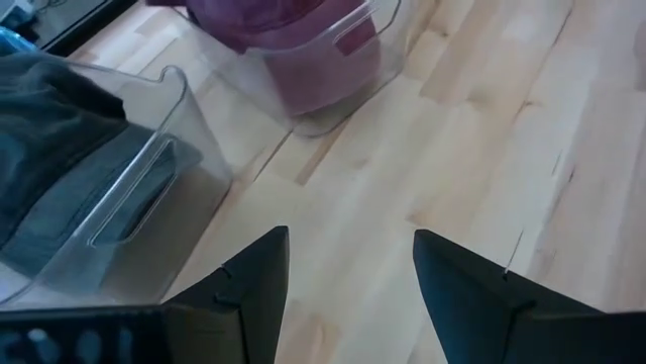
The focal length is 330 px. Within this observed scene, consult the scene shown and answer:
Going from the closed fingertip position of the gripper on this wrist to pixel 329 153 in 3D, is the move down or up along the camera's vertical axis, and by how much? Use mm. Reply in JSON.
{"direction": "up", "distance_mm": 48}

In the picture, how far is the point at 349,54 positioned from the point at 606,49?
251mm

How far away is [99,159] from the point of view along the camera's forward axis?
0.226 meters

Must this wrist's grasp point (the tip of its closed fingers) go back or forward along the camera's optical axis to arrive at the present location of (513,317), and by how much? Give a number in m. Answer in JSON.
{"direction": "back", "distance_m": 0.049}

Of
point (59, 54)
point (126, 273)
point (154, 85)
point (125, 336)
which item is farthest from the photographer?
point (59, 54)

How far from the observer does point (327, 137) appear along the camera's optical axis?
12.03 inches

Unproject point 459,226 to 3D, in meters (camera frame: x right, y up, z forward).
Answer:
(0.101, -0.032, 0.246)

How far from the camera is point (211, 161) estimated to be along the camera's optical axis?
266 millimetres

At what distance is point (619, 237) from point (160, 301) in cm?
33.9

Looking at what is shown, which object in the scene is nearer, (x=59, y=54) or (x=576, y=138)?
(x=576, y=138)

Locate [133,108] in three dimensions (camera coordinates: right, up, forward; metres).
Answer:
(-0.169, 0.067, 0.286)

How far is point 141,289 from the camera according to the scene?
0.775ft

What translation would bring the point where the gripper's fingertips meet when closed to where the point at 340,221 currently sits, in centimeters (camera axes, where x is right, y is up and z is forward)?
(0.2, -1.0, 15.2)

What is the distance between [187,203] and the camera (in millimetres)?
246

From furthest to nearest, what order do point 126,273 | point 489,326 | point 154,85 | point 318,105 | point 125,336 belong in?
point 318,105, point 154,85, point 126,273, point 489,326, point 125,336

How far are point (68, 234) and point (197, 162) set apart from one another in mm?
91

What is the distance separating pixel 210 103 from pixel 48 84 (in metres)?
0.136

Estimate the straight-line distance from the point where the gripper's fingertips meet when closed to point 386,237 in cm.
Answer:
14.7

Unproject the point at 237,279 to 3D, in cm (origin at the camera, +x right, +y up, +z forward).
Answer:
(-1.9, -2.0, 6.9)

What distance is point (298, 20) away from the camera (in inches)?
10.49

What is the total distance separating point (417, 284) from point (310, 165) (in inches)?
5.25

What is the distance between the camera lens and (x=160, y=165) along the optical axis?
0.673ft

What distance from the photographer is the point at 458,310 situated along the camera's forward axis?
7.9cm

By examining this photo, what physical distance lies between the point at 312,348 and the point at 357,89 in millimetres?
232

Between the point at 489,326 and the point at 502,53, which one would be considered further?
the point at 502,53

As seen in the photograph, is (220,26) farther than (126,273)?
Yes

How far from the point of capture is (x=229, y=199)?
28.8 centimetres
